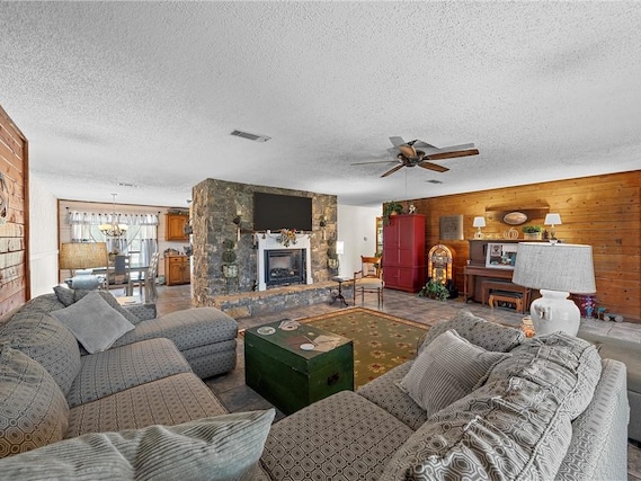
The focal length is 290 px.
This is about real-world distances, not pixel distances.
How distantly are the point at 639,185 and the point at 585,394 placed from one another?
5349 millimetres

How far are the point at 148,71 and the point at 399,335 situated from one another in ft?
12.1

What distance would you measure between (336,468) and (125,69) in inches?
93.1

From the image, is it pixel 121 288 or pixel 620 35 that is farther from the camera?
pixel 121 288

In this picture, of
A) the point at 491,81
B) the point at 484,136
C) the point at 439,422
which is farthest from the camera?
the point at 484,136

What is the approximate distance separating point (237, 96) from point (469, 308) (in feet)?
17.5

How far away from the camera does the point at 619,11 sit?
4.33 ft

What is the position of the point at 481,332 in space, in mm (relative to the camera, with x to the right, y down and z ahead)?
(925, 528, 1644)

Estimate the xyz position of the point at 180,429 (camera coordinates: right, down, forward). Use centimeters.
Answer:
(-38, 51, 79)

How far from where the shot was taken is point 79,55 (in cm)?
165

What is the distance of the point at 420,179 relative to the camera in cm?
507

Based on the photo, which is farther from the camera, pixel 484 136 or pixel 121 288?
pixel 121 288

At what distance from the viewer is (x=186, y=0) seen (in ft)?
4.18

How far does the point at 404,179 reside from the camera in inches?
199

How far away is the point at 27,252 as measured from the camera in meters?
2.92

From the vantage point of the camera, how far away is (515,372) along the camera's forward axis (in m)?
0.98

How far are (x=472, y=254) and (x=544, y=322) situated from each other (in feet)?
14.8

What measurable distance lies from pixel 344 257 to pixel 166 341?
6499 mm

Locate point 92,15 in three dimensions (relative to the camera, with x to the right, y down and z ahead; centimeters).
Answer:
(-106, -105, 136)

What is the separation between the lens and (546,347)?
117cm

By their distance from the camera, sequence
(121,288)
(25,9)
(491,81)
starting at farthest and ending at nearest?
1. (121,288)
2. (491,81)
3. (25,9)

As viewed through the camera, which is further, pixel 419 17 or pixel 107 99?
pixel 107 99

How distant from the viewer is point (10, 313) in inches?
87.9
